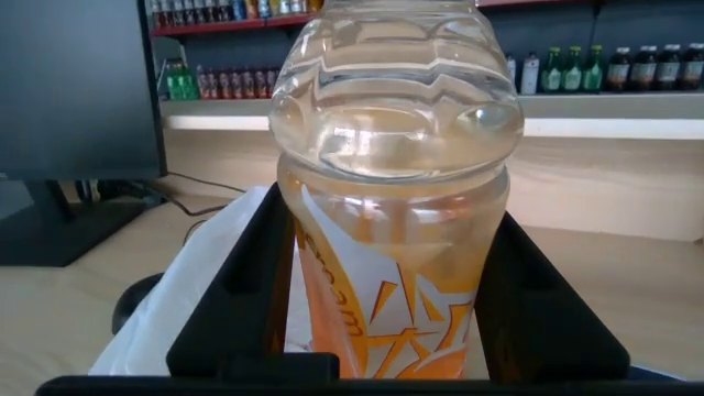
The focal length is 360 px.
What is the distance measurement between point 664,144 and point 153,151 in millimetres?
634

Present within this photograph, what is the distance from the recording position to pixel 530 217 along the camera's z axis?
0.504 m

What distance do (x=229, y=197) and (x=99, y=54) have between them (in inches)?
11.21

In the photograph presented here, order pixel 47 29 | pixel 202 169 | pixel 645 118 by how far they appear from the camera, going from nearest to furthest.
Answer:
1. pixel 645 118
2. pixel 47 29
3. pixel 202 169

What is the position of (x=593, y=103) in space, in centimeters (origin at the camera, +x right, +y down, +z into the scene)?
(26.4, -10.3, 38.8)

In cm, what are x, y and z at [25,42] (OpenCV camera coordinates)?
(-43.5, -21.2, 48.7)

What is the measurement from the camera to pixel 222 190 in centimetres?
65.8

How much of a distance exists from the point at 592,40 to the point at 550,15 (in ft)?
0.675

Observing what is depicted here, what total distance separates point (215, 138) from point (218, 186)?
9.2cm

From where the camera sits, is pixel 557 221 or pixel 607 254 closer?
pixel 607 254

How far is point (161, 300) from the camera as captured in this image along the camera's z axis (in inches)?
11.17

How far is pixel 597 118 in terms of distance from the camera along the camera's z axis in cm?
34.6

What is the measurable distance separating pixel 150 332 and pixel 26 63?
46.4cm

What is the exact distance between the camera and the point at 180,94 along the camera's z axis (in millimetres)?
1808

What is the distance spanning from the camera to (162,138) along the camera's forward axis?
0.491 metres

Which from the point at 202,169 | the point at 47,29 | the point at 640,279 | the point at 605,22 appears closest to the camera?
the point at 640,279

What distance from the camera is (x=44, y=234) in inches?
22.62

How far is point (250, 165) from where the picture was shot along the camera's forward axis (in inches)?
24.34

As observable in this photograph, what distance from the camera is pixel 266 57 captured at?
194.9 centimetres

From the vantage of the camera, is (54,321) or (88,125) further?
(88,125)

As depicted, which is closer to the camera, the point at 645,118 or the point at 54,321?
the point at 645,118

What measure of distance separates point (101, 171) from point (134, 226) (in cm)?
12.5

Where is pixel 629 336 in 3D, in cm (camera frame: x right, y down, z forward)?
(25.7, 12.5, 32.8)
